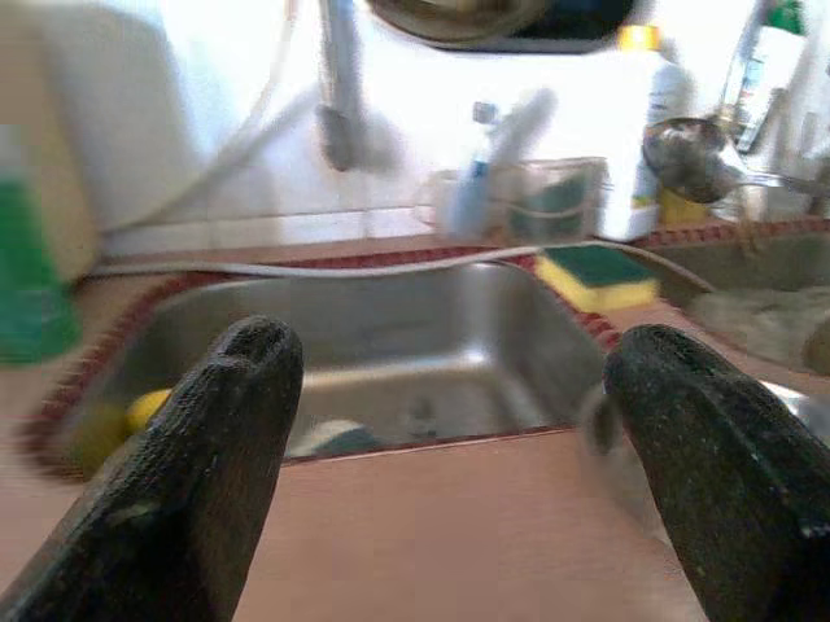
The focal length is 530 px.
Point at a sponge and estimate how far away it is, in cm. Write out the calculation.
Location: (590, 266)
Edge pixels: (542, 279), (656, 279)
Size in pixels = 656 - 542 = 114 px
Physical size ~ 10.0 cm
Depth = focal length * physical size / size in pixels = 530 * 10.0 / 114 = 46.5 cm
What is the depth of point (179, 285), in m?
0.544
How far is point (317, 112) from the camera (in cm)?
58.6
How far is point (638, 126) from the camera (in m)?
0.551
